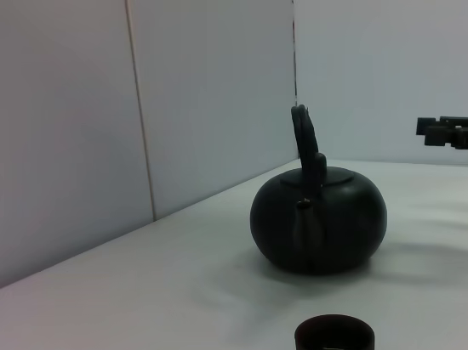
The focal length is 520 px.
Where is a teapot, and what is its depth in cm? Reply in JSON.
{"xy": [319, 220], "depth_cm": 45.2}
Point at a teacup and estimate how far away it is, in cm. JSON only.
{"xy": [334, 346], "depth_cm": 35.6}
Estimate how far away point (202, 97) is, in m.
0.752
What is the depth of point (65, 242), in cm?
58.0
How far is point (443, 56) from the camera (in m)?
0.846
